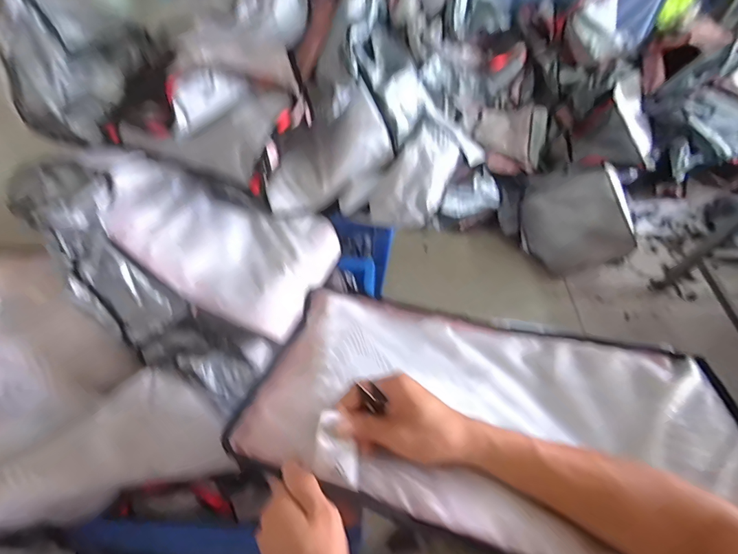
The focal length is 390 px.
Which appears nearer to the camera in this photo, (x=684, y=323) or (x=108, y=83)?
(x=108, y=83)

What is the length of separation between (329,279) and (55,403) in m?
0.558

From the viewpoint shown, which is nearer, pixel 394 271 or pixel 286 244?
pixel 286 244

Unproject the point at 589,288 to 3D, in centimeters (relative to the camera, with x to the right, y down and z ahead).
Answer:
(87.5, 4.5, 155.9)

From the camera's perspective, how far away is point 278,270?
0.846 meters

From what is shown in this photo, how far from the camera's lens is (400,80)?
86.8 centimetres

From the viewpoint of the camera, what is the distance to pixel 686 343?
1453 mm

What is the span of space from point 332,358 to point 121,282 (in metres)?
0.545

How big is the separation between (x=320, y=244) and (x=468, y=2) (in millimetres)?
1469

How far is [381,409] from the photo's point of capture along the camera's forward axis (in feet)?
1.242

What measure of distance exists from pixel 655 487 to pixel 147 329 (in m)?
0.826

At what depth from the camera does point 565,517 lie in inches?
15.01

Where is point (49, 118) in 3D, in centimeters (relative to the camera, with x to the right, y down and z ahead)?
(-57.3, -28.5, 70.7)

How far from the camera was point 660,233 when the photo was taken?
68.33 inches

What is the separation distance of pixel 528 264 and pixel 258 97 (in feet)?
3.958

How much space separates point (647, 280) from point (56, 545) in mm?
1933

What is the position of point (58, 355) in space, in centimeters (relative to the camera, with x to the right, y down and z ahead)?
(-62.1, 15.6, 78.7)

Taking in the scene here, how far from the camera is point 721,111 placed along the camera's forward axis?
1738 mm

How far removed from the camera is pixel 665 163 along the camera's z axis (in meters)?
1.674

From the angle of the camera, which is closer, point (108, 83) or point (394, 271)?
point (108, 83)

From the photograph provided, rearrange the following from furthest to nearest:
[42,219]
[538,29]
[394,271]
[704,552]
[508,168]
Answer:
[538,29] → [508,168] → [394,271] → [42,219] → [704,552]

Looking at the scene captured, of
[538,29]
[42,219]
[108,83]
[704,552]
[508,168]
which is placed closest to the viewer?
[704,552]

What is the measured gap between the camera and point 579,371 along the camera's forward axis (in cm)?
56.6
